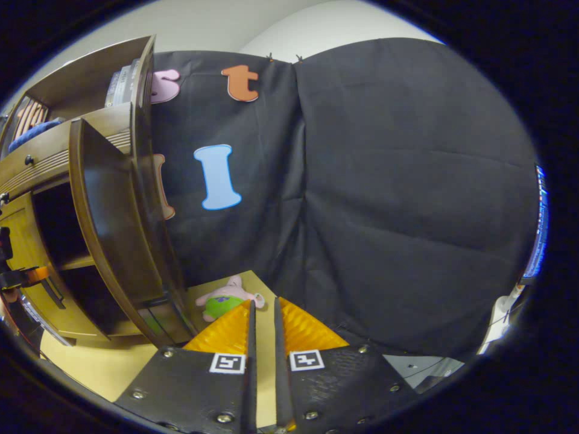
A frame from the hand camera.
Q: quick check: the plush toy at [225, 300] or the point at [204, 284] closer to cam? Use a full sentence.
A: Measured from the camera, the closer of the plush toy at [225, 300] and the point at [204, 284] is the plush toy at [225, 300].
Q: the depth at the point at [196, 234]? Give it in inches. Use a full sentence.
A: Looking through the camera, the point at [196, 234] is about 27.6 in away.
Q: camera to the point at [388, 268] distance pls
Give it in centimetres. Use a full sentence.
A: From where the picture was taken, the point at [388, 268] is about 75.3 cm away.
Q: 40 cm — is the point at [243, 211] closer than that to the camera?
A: No
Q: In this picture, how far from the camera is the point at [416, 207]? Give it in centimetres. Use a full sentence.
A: From the viewpoint of this photo, the point at [416, 207] is 61.4 cm away.
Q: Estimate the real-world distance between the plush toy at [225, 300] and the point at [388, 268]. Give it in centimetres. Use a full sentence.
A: The estimated distance from the point at [388, 268] to the plush toy at [225, 300] is 67.7 cm.
